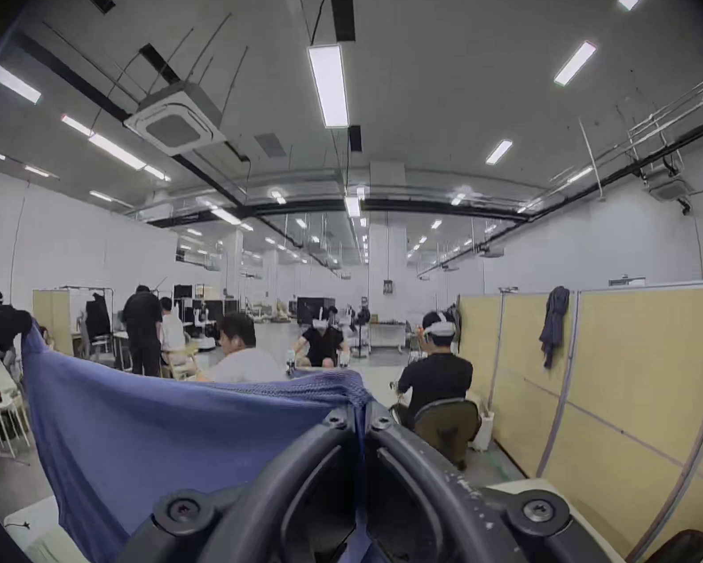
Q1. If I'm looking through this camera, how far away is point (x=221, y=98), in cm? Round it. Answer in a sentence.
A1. Along the camera's viewing axis, point (x=221, y=98) is 367 cm out.

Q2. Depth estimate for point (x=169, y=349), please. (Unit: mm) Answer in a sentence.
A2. Looking through the camera, point (x=169, y=349) is about 2597 mm away.

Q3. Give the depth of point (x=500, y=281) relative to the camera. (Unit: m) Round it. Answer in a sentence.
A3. Measured from the camera, point (x=500, y=281) is 8.31 m away.

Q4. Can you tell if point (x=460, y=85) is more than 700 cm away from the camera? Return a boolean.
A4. false

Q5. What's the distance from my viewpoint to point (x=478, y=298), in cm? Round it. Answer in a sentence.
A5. In camera coordinates, point (x=478, y=298) has a depth of 253 cm.

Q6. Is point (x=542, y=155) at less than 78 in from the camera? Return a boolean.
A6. false

